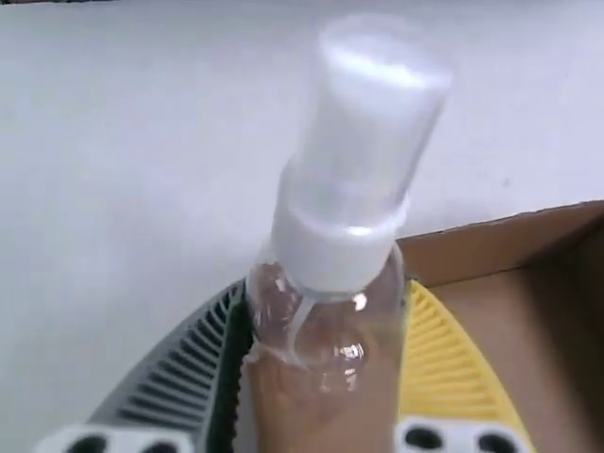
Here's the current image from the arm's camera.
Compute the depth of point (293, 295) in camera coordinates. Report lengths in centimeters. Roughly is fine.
approx. 11 centimeters

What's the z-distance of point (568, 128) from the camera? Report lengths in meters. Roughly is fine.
approx. 0.24 meters

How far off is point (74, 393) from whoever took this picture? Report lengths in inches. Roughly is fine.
approx. 7 inches

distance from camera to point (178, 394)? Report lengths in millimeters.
approx. 86 millimeters

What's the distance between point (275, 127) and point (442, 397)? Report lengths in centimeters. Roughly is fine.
approx. 18 centimeters

